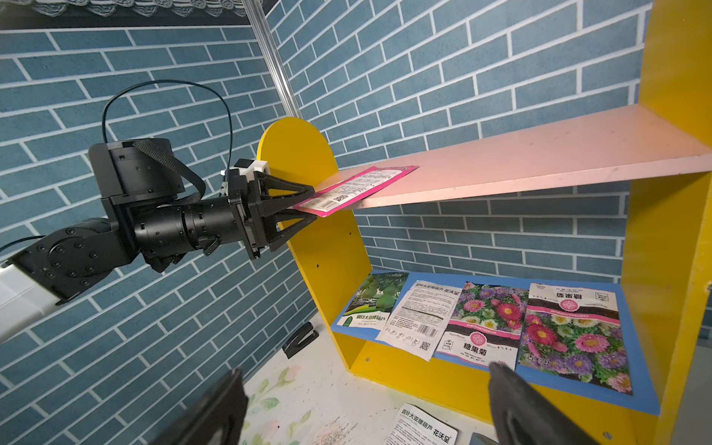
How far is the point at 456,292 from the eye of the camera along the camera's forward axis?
0.510 meters

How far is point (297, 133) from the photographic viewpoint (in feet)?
1.672

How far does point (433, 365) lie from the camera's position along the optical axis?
54.1 cm

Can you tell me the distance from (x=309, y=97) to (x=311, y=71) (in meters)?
0.070

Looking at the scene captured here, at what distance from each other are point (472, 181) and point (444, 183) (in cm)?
3.1

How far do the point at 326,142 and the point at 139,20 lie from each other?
0.478 metres

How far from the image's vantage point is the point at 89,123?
0.524 meters

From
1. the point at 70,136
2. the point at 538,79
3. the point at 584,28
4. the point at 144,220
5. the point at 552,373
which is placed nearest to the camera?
the point at 144,220

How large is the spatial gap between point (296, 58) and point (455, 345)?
797 millimetres

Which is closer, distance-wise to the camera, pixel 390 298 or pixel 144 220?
pixel 144 220

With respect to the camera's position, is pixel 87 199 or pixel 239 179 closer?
pixel 239 179

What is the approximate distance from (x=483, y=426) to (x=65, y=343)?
0.821 m

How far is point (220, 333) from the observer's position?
719 mm

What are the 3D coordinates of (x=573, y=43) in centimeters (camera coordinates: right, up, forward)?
(33.7, 25.8, 39.6)

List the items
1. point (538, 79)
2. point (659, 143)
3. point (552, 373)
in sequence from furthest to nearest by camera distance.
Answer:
point (538, 79) → point (552, 373) → point (659, 143)

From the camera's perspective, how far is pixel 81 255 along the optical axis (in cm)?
26.8

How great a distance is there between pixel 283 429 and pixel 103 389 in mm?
407

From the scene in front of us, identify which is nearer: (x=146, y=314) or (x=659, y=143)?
(x=659, y=143)

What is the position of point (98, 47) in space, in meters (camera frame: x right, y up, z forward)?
(-0.520, 0.330, 0.533)

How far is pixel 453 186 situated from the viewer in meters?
0.276

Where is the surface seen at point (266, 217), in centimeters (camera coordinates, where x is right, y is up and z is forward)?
(-11.1, 0.5, 32.0)

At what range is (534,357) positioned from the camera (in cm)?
35.2

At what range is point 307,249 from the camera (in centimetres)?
51.5
